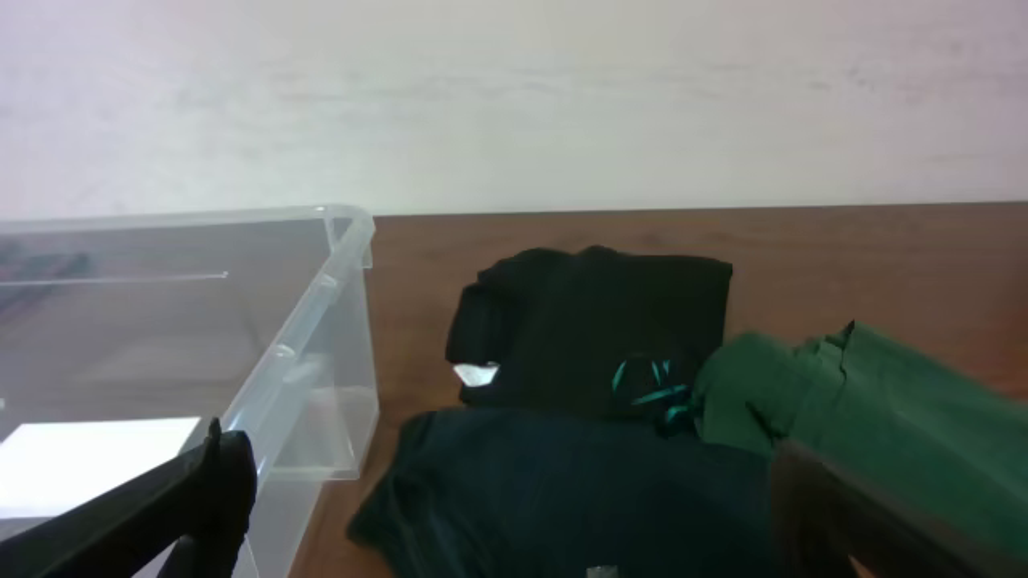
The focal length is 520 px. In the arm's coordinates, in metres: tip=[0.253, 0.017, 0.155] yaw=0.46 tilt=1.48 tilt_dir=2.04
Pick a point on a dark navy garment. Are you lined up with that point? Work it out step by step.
Dark navy garment: pixel (579, 480)
Spot straight below the gripper: below the image
Gap right in the image ~ 0.020 m
Gap up in the image ~ 0.103 m
Image right, in the arm's axes = (cos(yaw), sin(yaw)) = (cos(0.46), sin(0.46)) = (0.896, 0.444)
Image up, in the arm's axes = (-sin(yaw), cos(yaw)) = (-0.444, 0.896)
Move = gap right * image right + gap up * image up = 0.020 * (0.896, 0.444) + 0.103 * (-0.444, 0.896) = (-0.028, 0.101) m
Target = tip + move = (0.253, 0.017) + (-0.028, 0.101) = (0.225, 0.118) m
Distance to move = sqrt((-0.028)**2 + 0.101**2) = 0.105 m
Lined up (within 0.02 m)? 0.105 >= 0.02, so no
